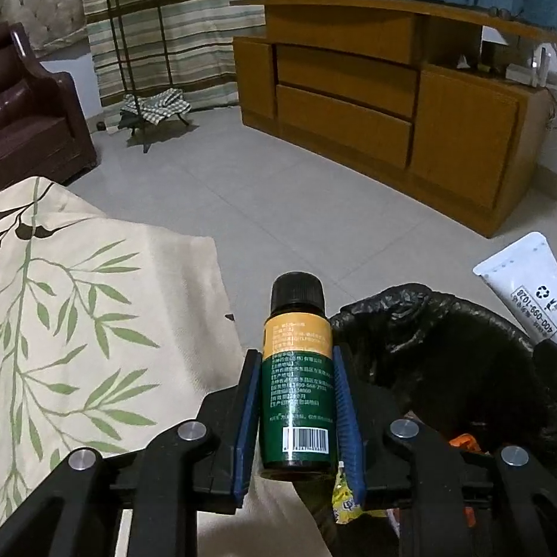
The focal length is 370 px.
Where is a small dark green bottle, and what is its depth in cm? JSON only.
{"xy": [296, 438], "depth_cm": 9.1}
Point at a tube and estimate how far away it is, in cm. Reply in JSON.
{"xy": [525, 274], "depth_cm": 14.3}
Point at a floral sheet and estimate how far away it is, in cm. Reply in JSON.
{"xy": [40, 328], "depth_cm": 16.9}
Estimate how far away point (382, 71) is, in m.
1.04
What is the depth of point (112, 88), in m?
1.79
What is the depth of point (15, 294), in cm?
19.0
